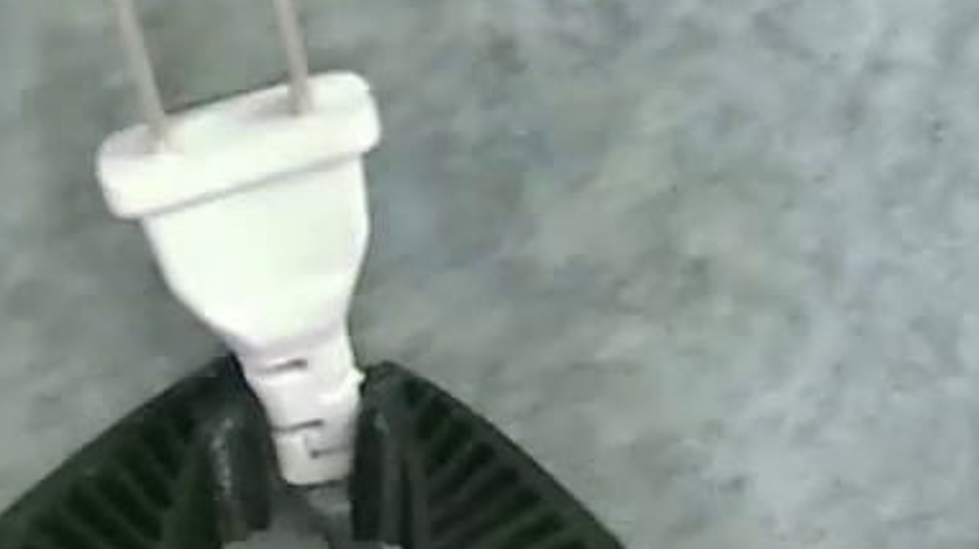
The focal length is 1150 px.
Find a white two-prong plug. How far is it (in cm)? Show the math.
Position in the image: (247, 201)
Edges: (105, 201), (368, 222)
Apparent size = √((368 − 105)² + (222 − 201)²) = 264 px
True size ≈ 2.2 cm
Depth = focal length × true size ÷ apparent size = 1150 × 2.2 ÷ 264 = 9.6 cm
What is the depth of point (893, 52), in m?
0.13
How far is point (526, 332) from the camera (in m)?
0.13
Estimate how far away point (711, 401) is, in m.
0.14
